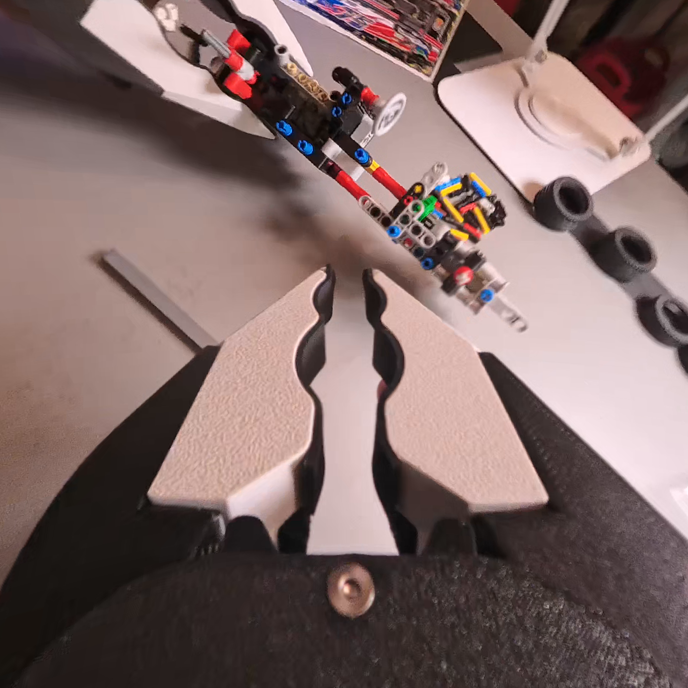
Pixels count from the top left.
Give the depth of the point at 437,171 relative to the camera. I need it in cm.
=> 21.1
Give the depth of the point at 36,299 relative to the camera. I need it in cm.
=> 20.5
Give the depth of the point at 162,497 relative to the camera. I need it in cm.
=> 6.7
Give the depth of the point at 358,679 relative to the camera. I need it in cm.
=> 4.6
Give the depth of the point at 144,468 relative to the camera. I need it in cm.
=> 7.1
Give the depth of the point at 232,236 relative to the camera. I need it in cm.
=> 24.7
